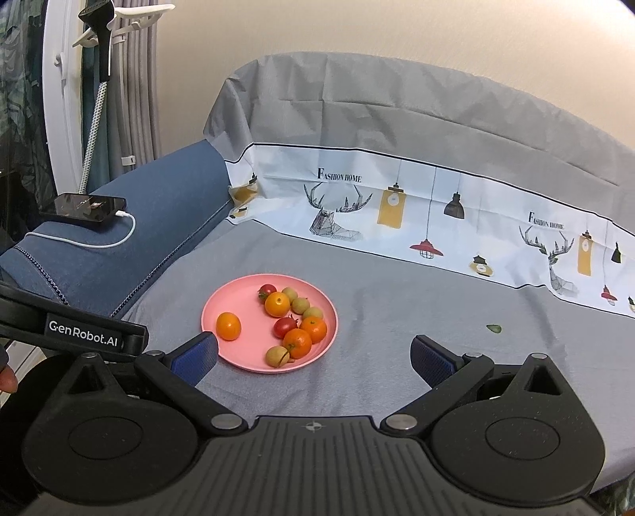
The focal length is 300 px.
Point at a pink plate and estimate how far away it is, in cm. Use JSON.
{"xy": [237, 296], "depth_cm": 47.1}
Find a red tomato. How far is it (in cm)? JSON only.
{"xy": [283, 325], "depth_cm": 41.0}
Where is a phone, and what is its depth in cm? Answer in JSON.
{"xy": [71, 208], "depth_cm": 34.5}
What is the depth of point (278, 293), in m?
0.448
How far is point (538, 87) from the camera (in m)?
0.607
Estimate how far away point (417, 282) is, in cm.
55.9
